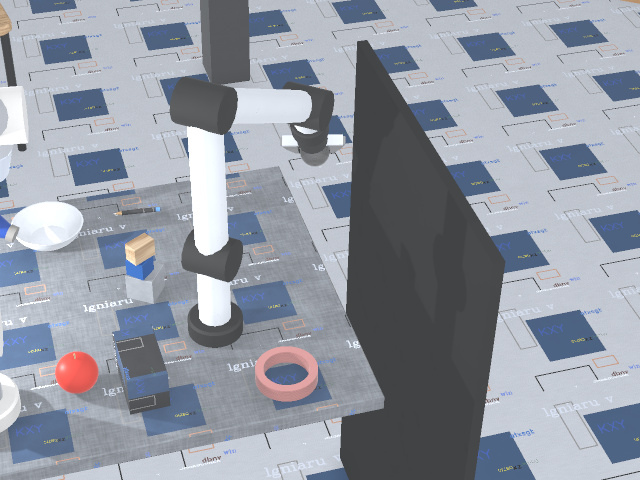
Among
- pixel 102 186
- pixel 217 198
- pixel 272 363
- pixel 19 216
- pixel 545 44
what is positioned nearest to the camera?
pixel 217 198

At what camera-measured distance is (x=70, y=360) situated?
2054 mm

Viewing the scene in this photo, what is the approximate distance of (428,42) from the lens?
187.43 inches

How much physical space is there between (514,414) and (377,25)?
1.99 metres

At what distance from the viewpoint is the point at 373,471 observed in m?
2.90

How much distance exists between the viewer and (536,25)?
4871 millimetres

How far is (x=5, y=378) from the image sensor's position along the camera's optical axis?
6.757ft

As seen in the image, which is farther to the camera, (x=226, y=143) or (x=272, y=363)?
(x=226, y=143)

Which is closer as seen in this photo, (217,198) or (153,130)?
(217,198)

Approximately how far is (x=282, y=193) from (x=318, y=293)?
29.7 centimetres

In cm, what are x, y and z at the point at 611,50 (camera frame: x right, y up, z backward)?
(106.7, 69.4, -474.0)

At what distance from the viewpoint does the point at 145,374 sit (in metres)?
2.02

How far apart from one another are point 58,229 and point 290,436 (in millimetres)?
1082

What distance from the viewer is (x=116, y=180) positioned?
407.5cm

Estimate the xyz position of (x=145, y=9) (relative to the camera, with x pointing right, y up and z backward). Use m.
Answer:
(-0.662, 0.874, -4.911)

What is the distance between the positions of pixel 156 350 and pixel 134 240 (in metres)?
0.23

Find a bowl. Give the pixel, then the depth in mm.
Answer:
[48, 225], 2408 mm

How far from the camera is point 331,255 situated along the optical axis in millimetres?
3810
